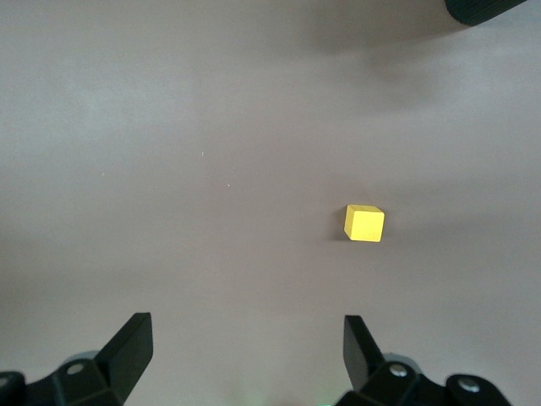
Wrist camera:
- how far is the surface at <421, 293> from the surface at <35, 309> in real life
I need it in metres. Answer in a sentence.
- Going straight from the surface at <35, 309> to the surface at <421, 293> covers 0.713 m.
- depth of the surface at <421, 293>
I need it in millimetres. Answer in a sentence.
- The surface at <421, 293> has a depth from the camera of 596 mm.
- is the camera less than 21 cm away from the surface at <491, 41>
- no
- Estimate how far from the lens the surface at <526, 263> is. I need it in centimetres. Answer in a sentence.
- Relative to the camera, the surface at <526, 263> sits at a depth of 58.2 cm.
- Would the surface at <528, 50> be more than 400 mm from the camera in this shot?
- yes
